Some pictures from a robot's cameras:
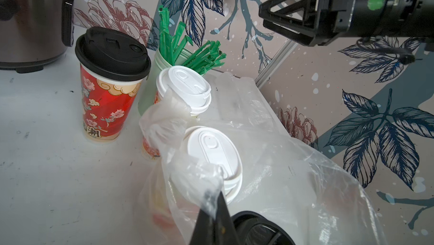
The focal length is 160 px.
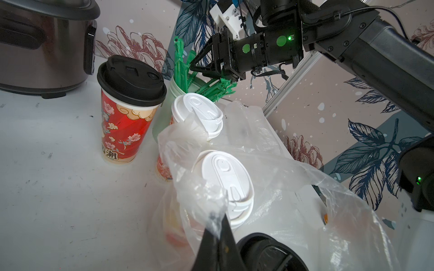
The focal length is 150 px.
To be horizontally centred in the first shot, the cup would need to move right.
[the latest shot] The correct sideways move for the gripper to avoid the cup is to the right.
